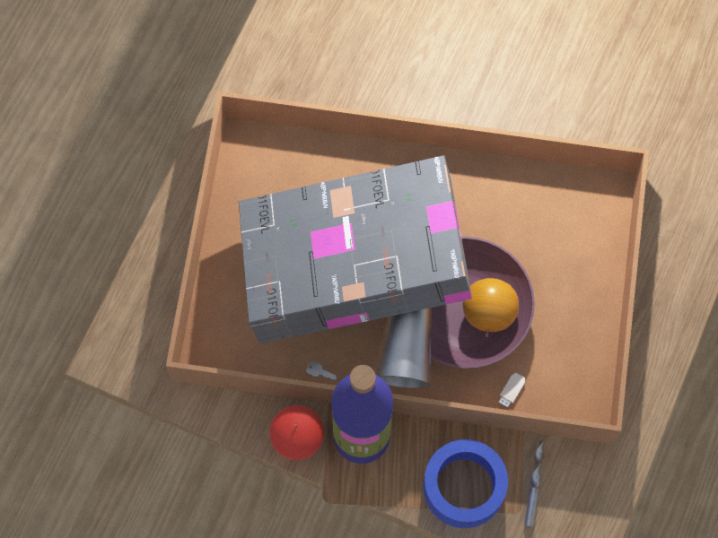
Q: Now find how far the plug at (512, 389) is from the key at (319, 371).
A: 0.26 metres
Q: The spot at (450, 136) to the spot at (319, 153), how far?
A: 0.19 metres
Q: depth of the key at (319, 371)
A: 2.28 metres
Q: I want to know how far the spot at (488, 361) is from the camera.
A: 2.24 metres
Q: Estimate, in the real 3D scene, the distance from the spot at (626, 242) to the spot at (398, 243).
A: 0.36 metres
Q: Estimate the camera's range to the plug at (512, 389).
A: 2.27 metres
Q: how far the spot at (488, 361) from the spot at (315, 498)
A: 0.82 metres
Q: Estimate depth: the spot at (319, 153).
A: 2.39 metres
